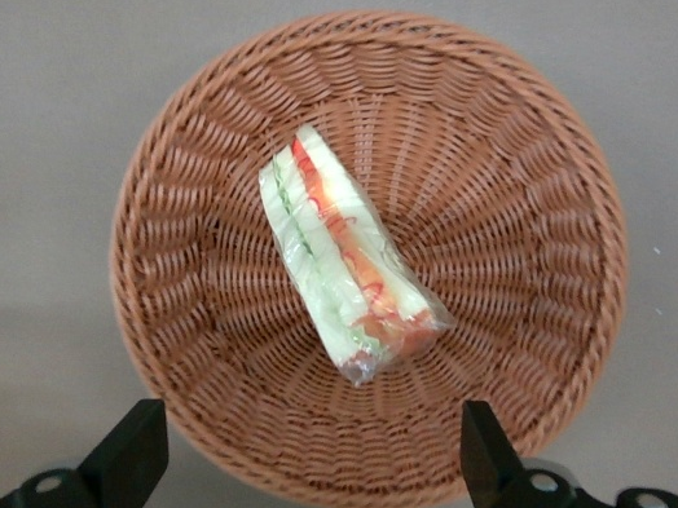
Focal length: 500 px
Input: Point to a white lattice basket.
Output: Not in view.
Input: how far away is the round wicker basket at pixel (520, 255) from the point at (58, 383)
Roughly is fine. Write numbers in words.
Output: Thirty-four centimetres.
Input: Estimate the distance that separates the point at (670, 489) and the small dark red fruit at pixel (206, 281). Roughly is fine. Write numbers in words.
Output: No small dark red fruit visible.
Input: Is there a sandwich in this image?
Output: Yes.
